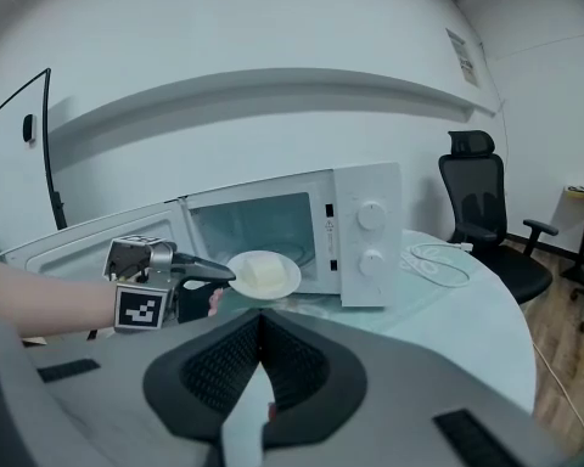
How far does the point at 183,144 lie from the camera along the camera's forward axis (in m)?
0.670

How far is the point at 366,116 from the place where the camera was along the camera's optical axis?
2.929 feet

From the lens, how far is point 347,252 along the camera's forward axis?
0.958ft

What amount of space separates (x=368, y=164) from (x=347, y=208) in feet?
0.224

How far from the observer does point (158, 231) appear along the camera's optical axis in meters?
0.320

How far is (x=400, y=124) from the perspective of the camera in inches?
38.17

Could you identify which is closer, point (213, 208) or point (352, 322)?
point (352, 322)

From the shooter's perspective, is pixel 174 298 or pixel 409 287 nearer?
pixel 174 298

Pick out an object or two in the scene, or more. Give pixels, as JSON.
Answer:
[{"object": "dish", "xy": [264, 275]}]

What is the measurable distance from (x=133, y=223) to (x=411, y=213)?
1399mm

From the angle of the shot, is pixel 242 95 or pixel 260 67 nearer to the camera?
pixel 260 67

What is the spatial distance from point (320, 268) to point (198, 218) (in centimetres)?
30.5

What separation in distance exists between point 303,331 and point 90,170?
44.59 inches

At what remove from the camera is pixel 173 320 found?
18.8 centimetres

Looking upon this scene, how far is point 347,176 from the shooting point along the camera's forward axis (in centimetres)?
25.3

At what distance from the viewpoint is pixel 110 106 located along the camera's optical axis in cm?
42.9

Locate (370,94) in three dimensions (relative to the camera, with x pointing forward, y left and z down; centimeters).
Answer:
(86.8, -48.2, -77.5)

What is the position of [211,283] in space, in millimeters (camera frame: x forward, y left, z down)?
(246, 115, 75)
